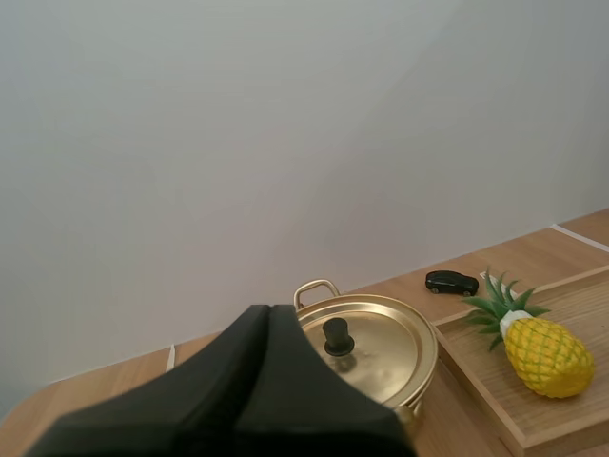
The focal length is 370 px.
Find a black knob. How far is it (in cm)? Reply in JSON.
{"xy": [339, 343], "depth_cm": 32.9}
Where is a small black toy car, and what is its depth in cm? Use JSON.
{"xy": [439, 281], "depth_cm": 49.7}
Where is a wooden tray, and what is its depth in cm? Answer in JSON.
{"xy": [538, 426], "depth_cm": 29.8}
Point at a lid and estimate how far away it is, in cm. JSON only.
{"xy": [375, 340], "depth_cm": 34.2}
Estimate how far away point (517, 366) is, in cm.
31.6
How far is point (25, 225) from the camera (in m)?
0.443
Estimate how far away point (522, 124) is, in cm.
52.2
